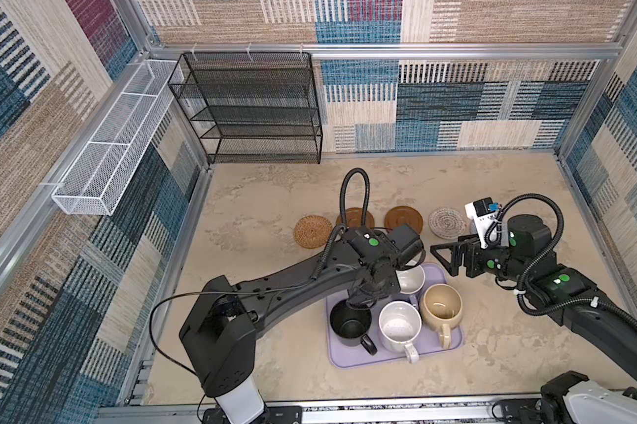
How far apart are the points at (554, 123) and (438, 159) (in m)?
0.379
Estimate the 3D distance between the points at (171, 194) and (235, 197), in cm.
17.3
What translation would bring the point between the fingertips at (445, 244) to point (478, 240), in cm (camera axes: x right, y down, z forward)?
4.5, -2.0, -9.0
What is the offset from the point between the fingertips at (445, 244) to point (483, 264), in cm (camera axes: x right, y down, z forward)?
5.2, 2.3, -9.6
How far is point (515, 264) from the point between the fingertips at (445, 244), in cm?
17.1
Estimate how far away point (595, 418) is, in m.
0.592
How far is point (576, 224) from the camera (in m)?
1.068
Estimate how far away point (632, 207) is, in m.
0.951
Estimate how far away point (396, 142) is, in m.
1.235
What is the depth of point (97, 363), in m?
0.777
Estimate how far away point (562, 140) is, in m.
1.219
